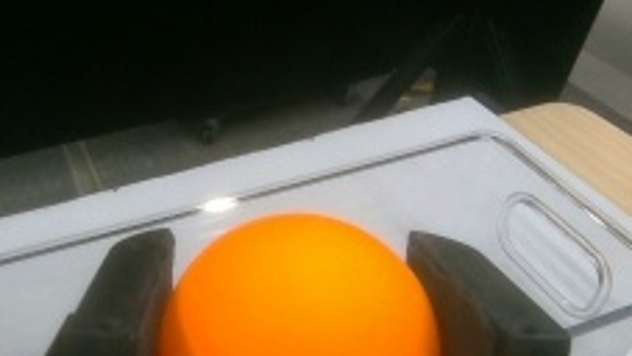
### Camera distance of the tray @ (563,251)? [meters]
Approximately 0.253 m.

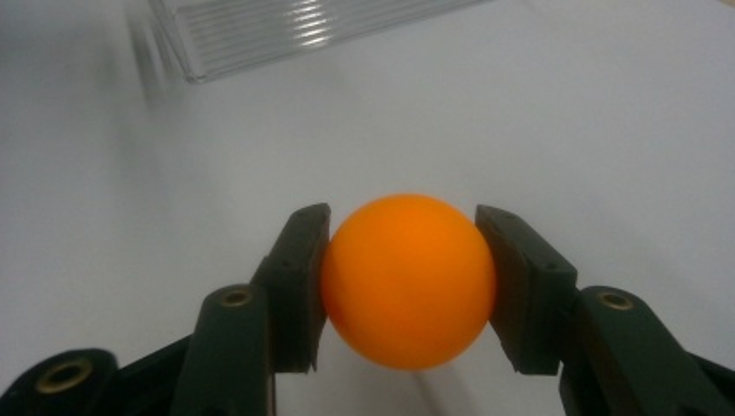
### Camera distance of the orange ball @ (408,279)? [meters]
Approximately 0.067 m.

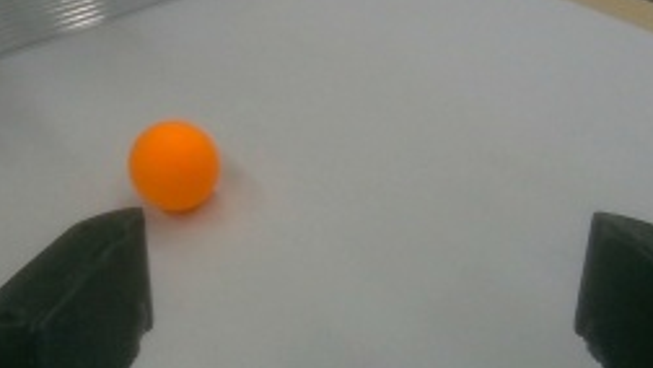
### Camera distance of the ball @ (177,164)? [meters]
Approximately 0.239 m.

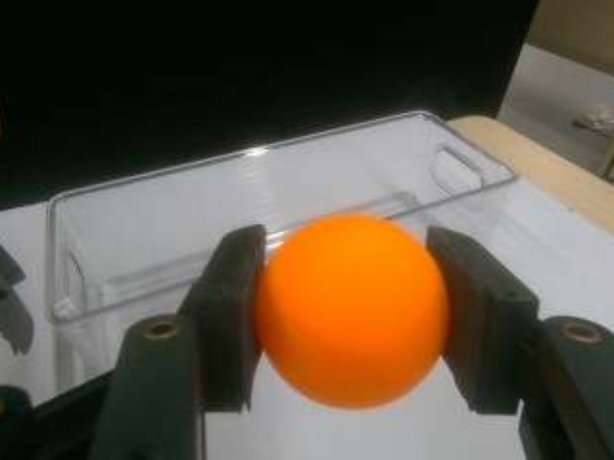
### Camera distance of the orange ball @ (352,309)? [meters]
Approximately 0.069 m.

